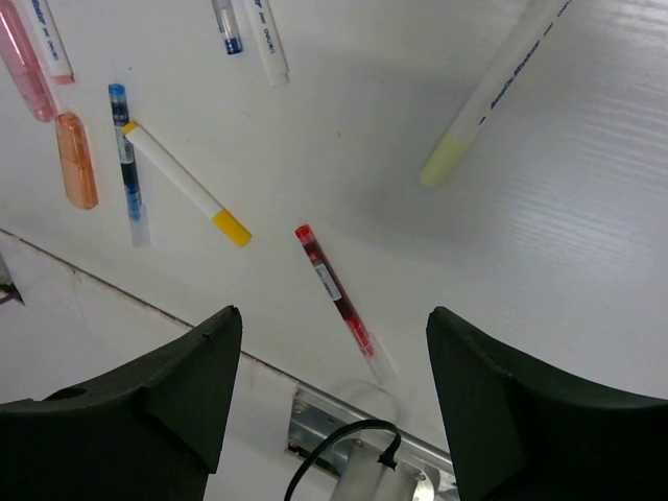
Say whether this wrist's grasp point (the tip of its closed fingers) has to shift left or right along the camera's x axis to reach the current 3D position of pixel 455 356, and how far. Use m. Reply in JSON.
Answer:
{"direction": "right", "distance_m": 0.035}

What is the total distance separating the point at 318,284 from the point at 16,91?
302 mm

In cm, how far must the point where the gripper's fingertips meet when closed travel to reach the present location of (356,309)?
15.7

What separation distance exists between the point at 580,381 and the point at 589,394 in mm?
11

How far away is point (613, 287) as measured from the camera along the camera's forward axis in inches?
8.58

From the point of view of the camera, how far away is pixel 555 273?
227mm

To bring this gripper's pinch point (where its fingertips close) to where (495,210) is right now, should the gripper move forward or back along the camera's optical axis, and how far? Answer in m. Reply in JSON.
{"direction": "forward", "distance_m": 0.075}

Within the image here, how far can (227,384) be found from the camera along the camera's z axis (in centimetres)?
12.9

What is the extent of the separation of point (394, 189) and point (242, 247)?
13.2 centimetres

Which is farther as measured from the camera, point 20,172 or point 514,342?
point 20,172

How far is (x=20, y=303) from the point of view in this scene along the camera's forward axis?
55.3cm

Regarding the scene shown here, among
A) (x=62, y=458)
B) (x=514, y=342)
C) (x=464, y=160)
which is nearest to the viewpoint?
(x=62, y=458)

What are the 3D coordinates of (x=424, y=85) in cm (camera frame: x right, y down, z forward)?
(4.2, -8.6, 20.6)

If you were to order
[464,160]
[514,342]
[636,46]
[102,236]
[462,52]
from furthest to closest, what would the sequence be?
[102,236] → [514,342] → [464,160] → [462,52] → [636,46]

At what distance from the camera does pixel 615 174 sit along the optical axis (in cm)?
19.1

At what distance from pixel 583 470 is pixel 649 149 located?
17.7 cm

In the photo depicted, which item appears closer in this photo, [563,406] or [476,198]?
[563,406]

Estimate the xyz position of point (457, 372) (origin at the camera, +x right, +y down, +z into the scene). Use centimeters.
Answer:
(3.2, 3.2, 11.3)

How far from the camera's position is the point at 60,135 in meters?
0.330

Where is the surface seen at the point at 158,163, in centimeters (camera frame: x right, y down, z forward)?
(-13.5, -6.8, 30.1)

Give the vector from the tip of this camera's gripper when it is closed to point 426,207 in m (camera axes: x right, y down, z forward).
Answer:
(0.052, -0.050, 0.091)

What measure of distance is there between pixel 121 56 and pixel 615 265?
0.330 meters

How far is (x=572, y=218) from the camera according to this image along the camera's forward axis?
209 mm

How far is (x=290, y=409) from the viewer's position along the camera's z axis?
1.310 feet

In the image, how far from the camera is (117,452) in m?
0.065

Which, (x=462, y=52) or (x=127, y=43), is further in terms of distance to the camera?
(x=127, y=43)

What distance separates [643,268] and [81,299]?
0.525m
